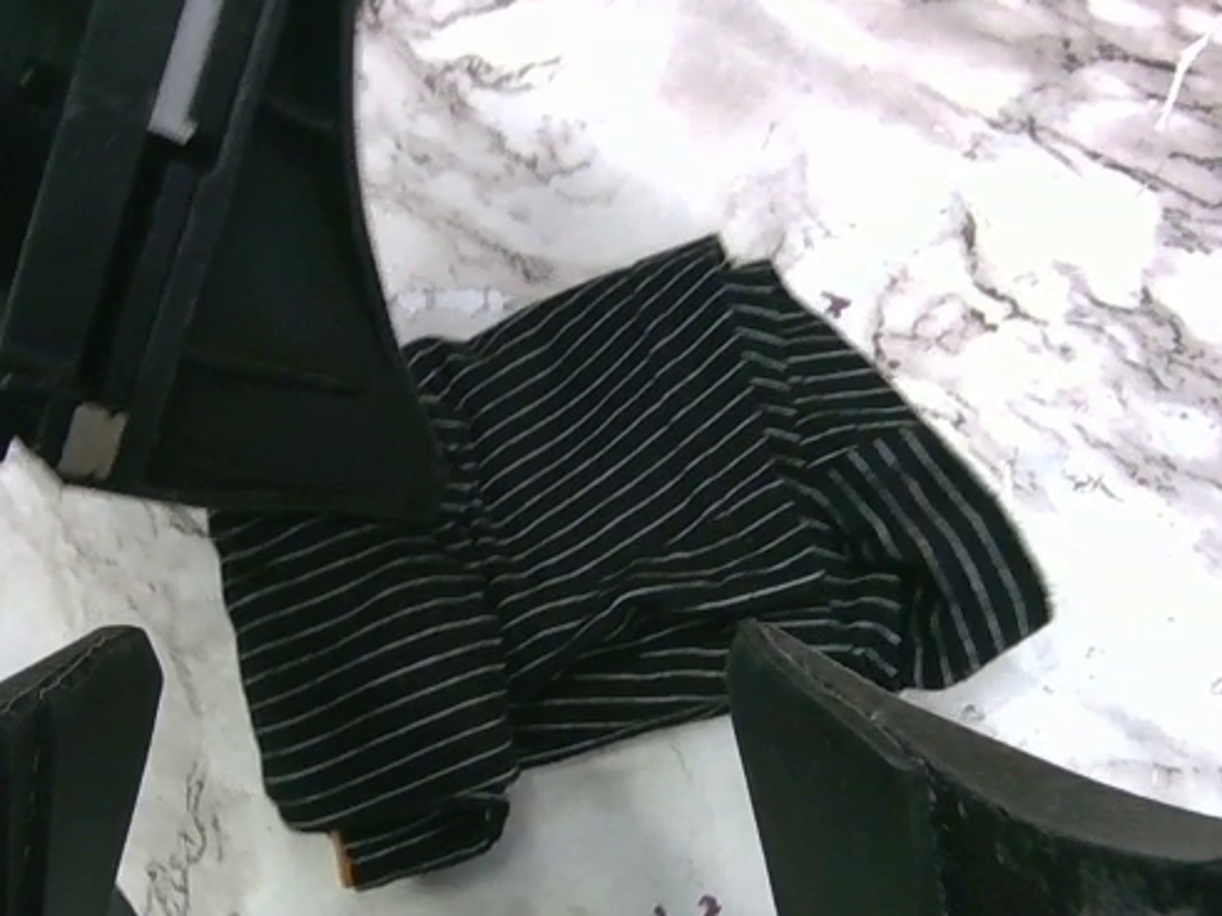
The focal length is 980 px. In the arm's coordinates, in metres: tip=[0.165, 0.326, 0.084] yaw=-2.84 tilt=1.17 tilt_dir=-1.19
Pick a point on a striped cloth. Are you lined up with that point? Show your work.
Striped cloth: pixel (683, 466)
Where the gripper would land if lowered straight down: (492, 687)
Error right in the image ≈ 0.038 m
Error up in the image ≈ 0.046 m
Image right, in the arm's axes = (cos(yaw), sin(yaw)) = (cos(-2.84), sin(-2.84)) = (-0.955, -0.297)
Image up, in the arm's axes = (-sin(yaw), cos(yaw)) = (0.297, -0.955)
Move = error right · image right + error up · image up = 0.038 · (-0.955, -0.297) + 0.046 · (0.297, -0.955) = (-0.023, -0.055) m
New position = tip + move = (0.165, 0.326) + (-0.023, -0.055) = (0.142, 0.271) m
Distance to move = √((-0.023)² + (-0.055)²) = 0.060 m
Lined up (within 0.02 m)? 0.060 ≥ 0.02, so no
